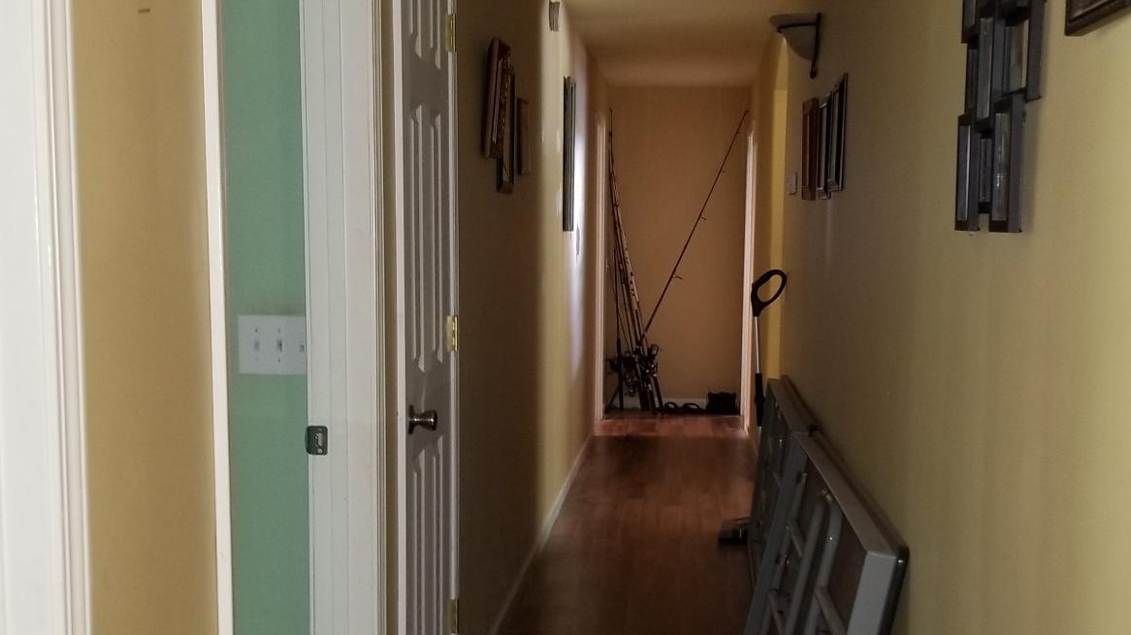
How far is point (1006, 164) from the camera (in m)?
1.98
